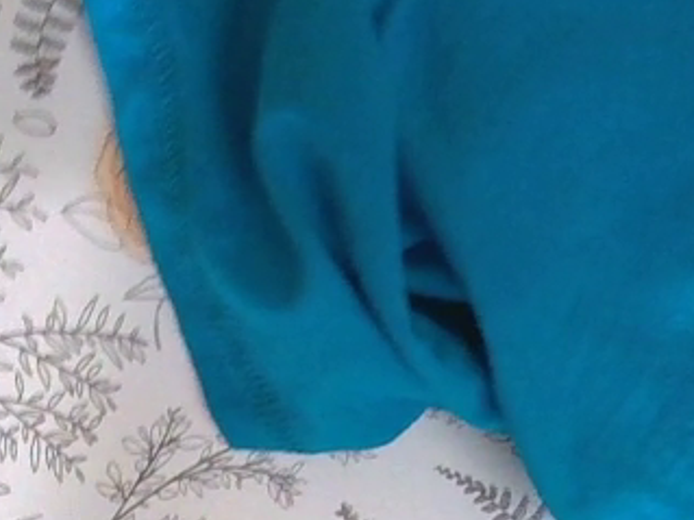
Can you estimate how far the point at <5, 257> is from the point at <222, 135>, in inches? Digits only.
2.2

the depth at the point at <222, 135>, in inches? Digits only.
7.5

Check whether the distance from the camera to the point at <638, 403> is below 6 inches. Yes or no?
no

